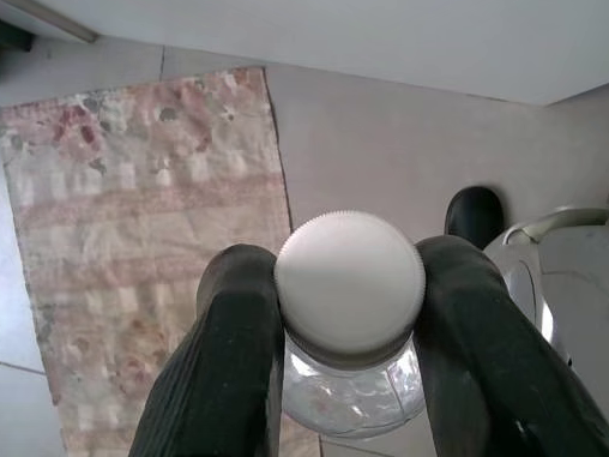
I want to know how far the patterned rug at pixel x=140, y=233 is from the camera.
A. 323 mm
B. 704 mm
C. 149 mm
D. 68 mm
Answer: B
Guess how far the white ribbed cap at pixel x=349, y=275 is from the lens.
A. 15 mm
B. 84 mm
C. 47 mm
D. 27 mm
Answer: B
What's the z-distance of the surface at x=127, y=71 from the camera?
A. 356 mm
B. 677 mm
C. 1289 mm
D. 187 mm
Answer: B
Tell which is farther away: the surface at x=474, y=205 or the surface at x=104, y=259.
A. the surface at x=104, y=259
B. the surface at x=474, y=205
Answer: A
Between the surface at x=133, y=52 and the surface at x=371, y=294, which is further from where the shot was taken?
A. the surface at x=133, y=52
B. the surface at x=371, y=294
Answer: A
Tell me which of the surface at x=548, y=139 and the surface at x=544, y=355 sits nearer to the lens.
A. the surface at x=544, y=355
B. the surface at x=548, y=139
Answer: A
how far is the patterned rug at pixel x=140, y=233 from the surface at x=104, y=259 in real life
A. 34 mm
B. 149 mm
C. 71 mm
Answer: C
In three-dimensional space, how far apart are the white ribbed cap at pixel x=349, y=275 and the surface at x=474, y=205?
A. 918 mm
B. 335 mm
C. 555 mm
D. 202 mm
Answer: C
